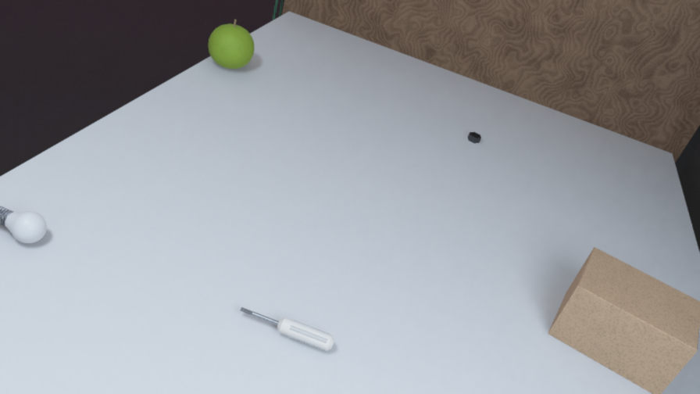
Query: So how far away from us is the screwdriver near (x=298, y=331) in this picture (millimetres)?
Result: 482 millimeters
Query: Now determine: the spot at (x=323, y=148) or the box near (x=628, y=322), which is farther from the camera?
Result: the spot at (x=323, y=148)
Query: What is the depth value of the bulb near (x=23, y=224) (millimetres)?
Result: 486 millimeters
